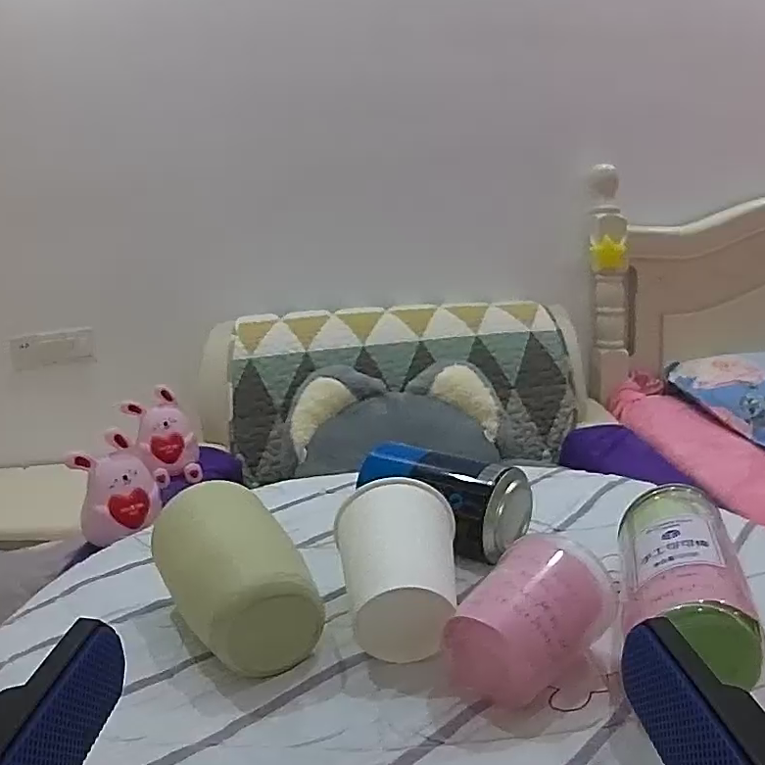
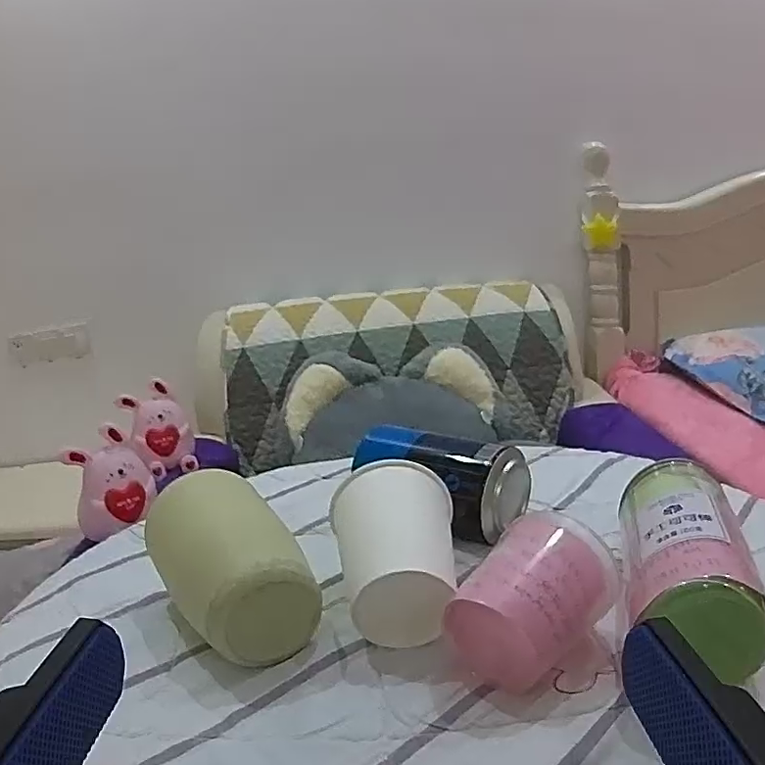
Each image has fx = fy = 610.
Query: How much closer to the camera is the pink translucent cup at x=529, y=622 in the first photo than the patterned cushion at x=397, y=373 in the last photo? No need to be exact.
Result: 81 centimeters.
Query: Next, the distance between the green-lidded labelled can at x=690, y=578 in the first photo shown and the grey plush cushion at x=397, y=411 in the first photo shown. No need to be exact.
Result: 79 centimeters.
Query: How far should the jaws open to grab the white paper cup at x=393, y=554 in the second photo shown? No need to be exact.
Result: 6 centimeters.
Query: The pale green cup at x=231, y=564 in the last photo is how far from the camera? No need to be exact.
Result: 28 centimeters.
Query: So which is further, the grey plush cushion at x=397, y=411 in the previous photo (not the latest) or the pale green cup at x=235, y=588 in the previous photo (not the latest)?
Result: The grey plush cushion.
